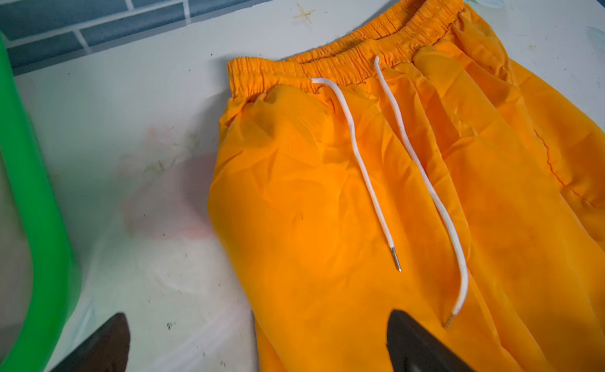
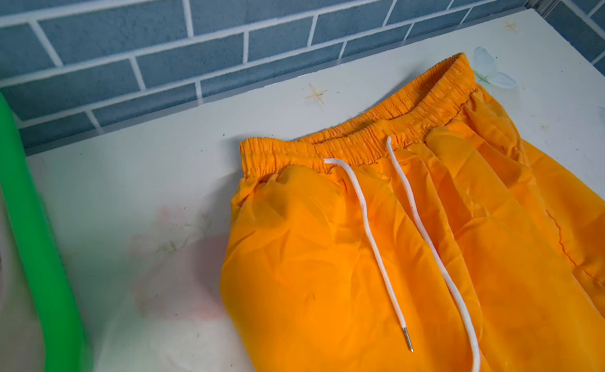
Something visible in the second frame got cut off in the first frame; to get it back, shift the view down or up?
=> up
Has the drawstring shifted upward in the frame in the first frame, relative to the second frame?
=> yes
